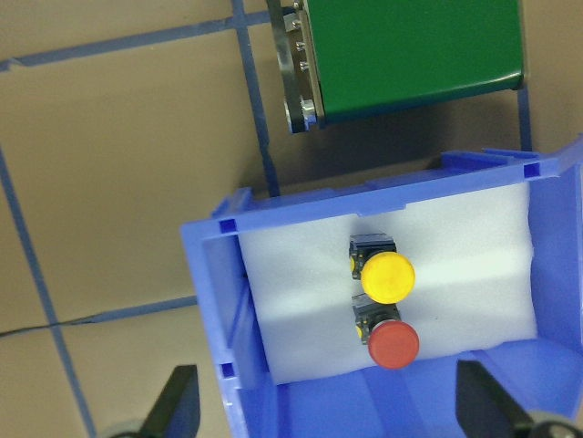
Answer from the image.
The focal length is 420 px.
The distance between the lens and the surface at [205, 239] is 259mm.
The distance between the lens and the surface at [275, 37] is 312mm.
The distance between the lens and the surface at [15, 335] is 412mm.
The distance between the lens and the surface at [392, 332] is 309mm.
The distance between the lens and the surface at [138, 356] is 419mm.
